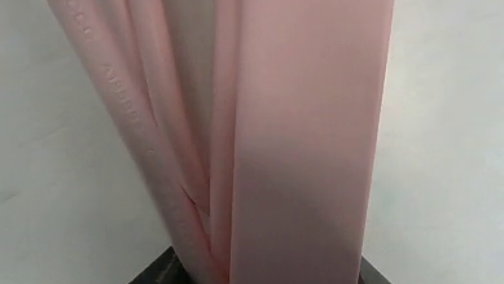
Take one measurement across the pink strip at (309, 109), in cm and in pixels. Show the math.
Actual size ≈ 2.8 cm
Edges: (237, 103), (378, 115)
Apparent size = √((378 − 237)² + (115 − 103)²) = 142 px
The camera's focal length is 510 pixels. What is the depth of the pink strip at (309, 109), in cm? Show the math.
Distance from the camera = focal length × actual size / apparent size = 510 × 2.8 / 142 = 10.1 cm
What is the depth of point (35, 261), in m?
0.15
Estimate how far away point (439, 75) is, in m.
0.16
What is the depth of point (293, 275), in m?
0.11
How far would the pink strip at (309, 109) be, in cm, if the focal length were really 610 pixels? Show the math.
Distance from the camera = focal length × actual size / apparent size = 610 × 2.8 / 142 = 12.0 cm
